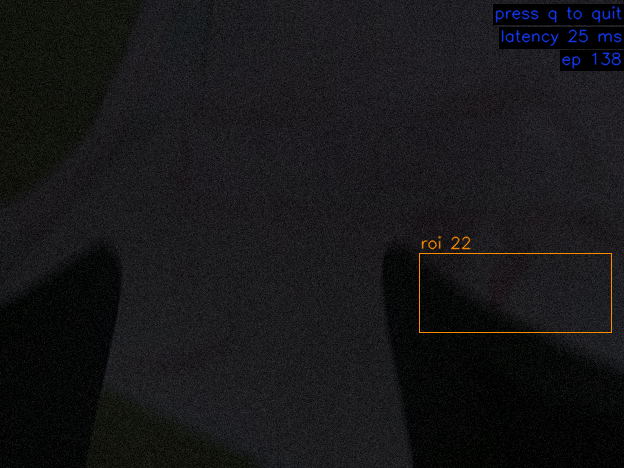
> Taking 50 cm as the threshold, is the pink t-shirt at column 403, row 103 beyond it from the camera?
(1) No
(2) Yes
(1) No
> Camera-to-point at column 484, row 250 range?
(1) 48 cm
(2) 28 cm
(2) 28 cm
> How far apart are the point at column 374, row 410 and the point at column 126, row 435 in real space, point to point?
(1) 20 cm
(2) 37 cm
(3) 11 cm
(3) 11 cm
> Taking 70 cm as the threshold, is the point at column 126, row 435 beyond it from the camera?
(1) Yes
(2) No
(2) No
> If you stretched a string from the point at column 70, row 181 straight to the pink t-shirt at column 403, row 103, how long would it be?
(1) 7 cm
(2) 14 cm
(2) 14 cm
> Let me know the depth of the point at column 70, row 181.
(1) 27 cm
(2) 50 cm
(1) 27 cm
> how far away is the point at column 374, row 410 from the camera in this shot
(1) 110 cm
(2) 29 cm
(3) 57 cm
(2) 29 cm
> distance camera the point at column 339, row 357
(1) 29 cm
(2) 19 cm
(1) 29 cm
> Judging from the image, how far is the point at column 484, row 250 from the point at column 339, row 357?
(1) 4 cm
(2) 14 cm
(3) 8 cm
(3) 8 cm
